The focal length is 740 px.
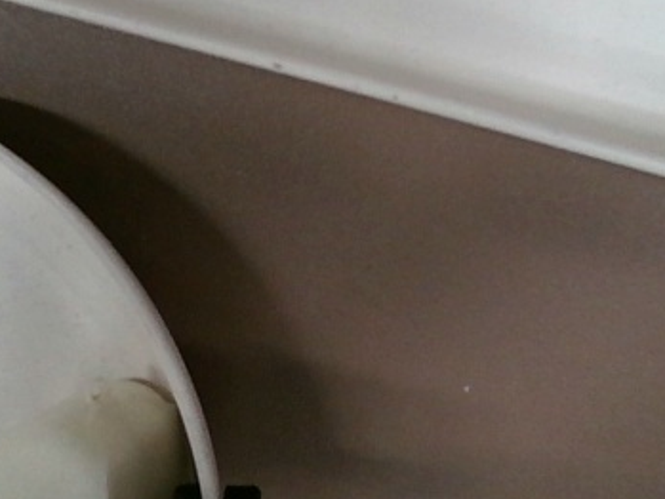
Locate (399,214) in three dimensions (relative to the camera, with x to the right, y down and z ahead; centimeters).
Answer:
(1.4, -0.7, 15.9)

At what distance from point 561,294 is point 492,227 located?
0.02 m

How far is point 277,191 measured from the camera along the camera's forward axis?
0.16 meters

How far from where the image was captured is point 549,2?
0.458ft

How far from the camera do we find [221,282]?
0.552ft

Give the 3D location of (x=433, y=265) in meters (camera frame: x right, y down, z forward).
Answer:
(0.021, 0.004, 0.162)

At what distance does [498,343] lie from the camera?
165 mm

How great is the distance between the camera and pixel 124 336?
0.15m

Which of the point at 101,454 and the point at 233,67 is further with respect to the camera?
the point at 233,67

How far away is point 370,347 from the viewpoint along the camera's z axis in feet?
0.56

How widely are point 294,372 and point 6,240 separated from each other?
0.07 metres

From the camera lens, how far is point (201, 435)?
14.5 cm

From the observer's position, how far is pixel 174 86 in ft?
0.52

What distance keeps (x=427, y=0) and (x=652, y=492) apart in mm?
118

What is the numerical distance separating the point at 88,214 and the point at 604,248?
0.11m

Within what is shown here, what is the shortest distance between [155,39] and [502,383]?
0.349 ft

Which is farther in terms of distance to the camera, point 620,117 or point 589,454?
point 589,454

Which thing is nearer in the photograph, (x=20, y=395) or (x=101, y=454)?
(x=101, y=454)

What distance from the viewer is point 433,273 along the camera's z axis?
162mm

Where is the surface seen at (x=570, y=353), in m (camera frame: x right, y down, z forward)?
(0.051, 0.022, 0.163)

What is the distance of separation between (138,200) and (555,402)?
0.10 metres
